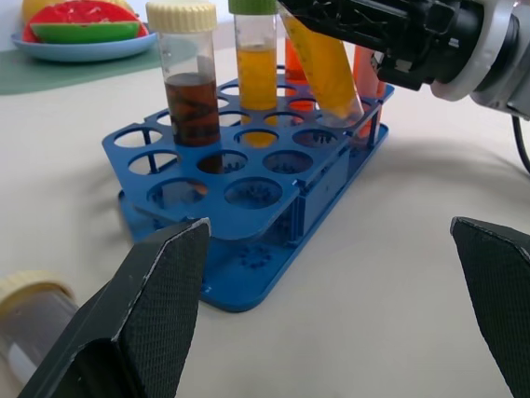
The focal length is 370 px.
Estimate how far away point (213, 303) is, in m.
0.174
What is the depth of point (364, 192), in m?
0.262
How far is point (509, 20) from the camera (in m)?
0.203
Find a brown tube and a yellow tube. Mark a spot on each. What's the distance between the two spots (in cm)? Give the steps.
Brown tube: pixel (191, 78), depth ≈ 19.4 cm
Yellow tube: pixel (321, 61), depth ≈ 21.9 cm
Difference across the image ≈ 7.3 cm
Depth difference = 21.9 − 19.4 = 2.5 cm
Total distance = √(difference across the image² + depth difference²) = √(7.3² + 2.5²) = 7.7 cm
